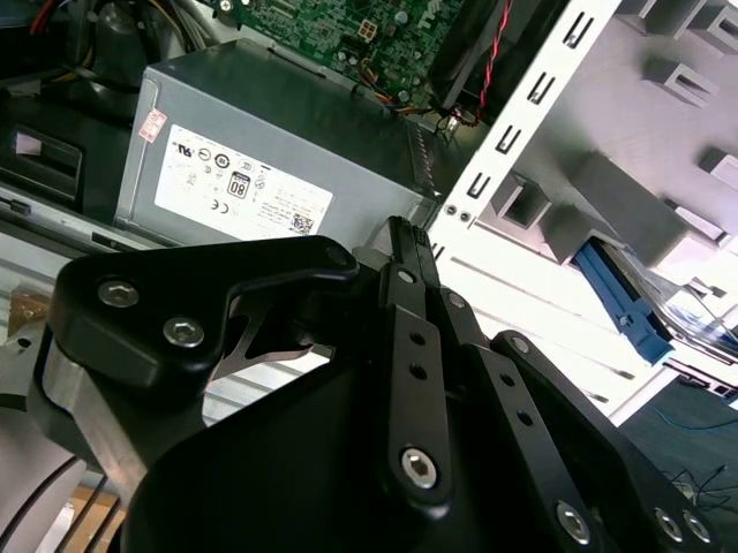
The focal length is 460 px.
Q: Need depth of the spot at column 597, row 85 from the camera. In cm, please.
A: 32.5 centimeters
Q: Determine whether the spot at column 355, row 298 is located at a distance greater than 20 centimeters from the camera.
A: no
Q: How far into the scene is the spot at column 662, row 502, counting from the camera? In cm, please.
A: 8.0 centimeters
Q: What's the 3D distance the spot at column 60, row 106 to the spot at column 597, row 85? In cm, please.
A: 39.0 centimeters
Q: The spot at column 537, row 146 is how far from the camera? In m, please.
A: 0.351 meters
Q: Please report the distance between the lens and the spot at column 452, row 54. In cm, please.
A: 23.6 centimeters
